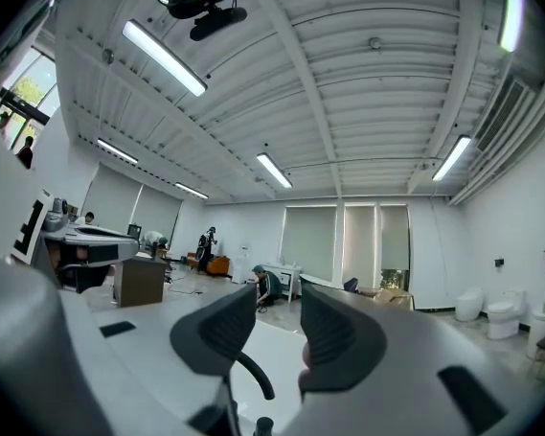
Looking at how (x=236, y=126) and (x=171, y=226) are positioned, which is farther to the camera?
(x=171, y=226)

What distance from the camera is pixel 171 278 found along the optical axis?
130.59 inches

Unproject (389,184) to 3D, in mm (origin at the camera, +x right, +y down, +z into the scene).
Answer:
(2813, -808, 2856)

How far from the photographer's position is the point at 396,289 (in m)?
1.76

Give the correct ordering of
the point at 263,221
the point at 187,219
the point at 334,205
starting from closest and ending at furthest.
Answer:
the point at 334,205 → the point at 263,221 → the point at 187,219

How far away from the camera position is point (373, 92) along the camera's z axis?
114.2 cm

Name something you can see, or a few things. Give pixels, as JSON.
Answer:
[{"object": "black spout", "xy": [262, 377]}, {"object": "knob", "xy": [264, 430]}]

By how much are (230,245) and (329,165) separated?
432.2cm

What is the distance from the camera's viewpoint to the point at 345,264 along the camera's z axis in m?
3.35

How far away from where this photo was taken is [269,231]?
4.67 metres

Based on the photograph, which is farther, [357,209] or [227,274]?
[227,274]

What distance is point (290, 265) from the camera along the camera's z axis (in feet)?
12.60

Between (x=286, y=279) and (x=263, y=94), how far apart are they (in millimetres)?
3537

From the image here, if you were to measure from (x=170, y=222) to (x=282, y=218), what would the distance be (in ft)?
15.38

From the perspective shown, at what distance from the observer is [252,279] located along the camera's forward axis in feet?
14.21

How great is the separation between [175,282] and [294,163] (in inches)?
158.19

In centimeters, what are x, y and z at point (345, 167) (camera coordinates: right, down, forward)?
(150.7, -105.8, 271.4)

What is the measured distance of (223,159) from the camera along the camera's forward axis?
2779mm
